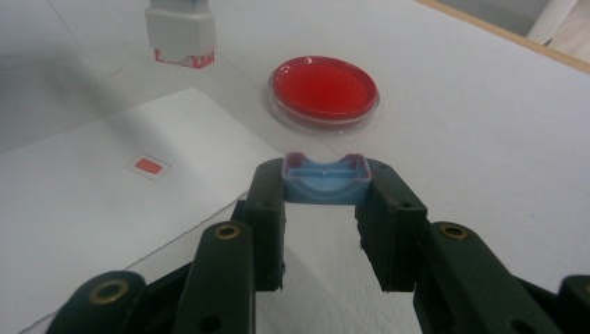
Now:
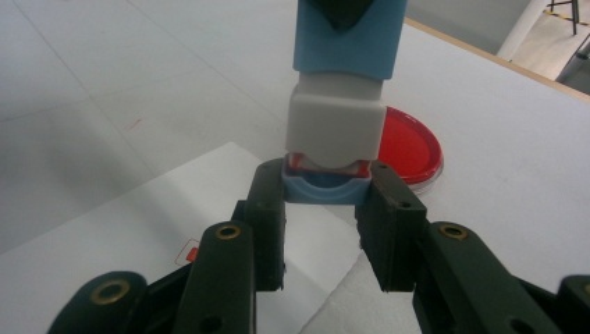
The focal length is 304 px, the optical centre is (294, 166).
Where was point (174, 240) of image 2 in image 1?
[129, 153]
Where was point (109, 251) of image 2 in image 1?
[78, 157]
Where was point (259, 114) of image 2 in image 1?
[224, 67]
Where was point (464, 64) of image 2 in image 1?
[443, 28]
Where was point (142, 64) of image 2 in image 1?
[132, 28]
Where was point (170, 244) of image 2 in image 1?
[125, 155]
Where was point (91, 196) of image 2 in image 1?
[71, 122]
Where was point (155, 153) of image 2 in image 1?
[128, 94]
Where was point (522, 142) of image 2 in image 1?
[476, 96]
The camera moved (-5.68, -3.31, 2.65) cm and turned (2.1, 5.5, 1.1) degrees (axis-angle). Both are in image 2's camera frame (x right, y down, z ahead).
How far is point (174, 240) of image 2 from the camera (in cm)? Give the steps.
In image 1: (129, 153)
Lens distortion: small
With the camera's turn undone = (129, 153) rotated by (-2.1, -5.5, -1.1) degrees = (89, 167)
Shift in x = 89 - 174 = -85 px
Pixels from centre = 89 - 294 = -205 px
Depth = (focal length * move right - pixels from centre * move ahead) / shift = (304 * (-5.68) - (-205) * 2.65) / (-85) = (-1726.72 - (-543.25)) / (-85) = -1183.47 / (-85) = 13.9 cm
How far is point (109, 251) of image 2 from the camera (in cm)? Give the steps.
In image 1: (78, 157)
Lens distortion: small
With the camera's turn undone = (78, 157) rotated by (-2.1, -5.5, -1.1) degrees = (31, 173)
Shift in x = 31 - 109 = -78 px
Pixels from centre = 31 - 294 = -263 px
Depth = (focal length * move right - pixels from centre * move ahead) / shift = (304 * (-5.68) - (-263) * 2.65) / (-78) = (-1726.72 - (-696.95)) / (-78) = -1029.77 / (-78) = 13.2 cm
